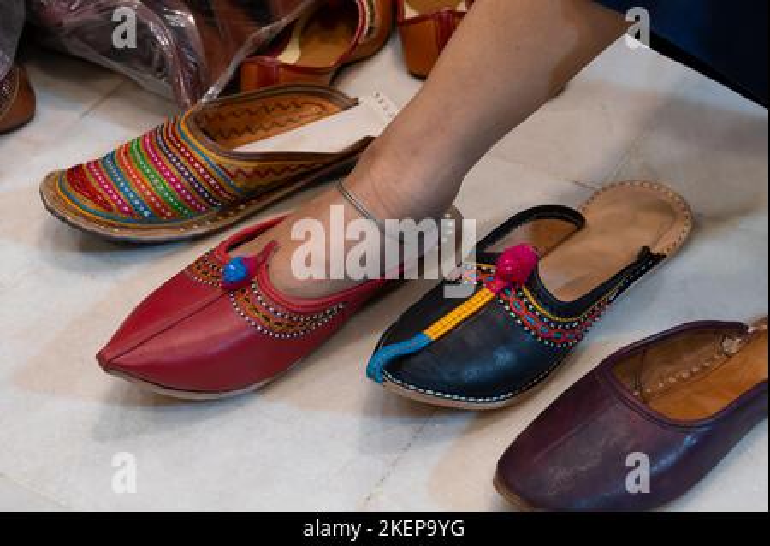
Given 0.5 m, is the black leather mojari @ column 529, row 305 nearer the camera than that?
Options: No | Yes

No

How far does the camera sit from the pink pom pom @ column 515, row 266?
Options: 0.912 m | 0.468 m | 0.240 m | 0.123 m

0.912 m

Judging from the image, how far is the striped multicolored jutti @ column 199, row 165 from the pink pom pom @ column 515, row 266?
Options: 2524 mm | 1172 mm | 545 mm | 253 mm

253 mm

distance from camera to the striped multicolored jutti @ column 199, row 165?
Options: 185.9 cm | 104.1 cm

104.1 cm

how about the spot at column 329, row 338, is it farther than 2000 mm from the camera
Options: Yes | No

No

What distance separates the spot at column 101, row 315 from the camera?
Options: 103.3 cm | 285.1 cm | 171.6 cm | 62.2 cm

103.3 cm

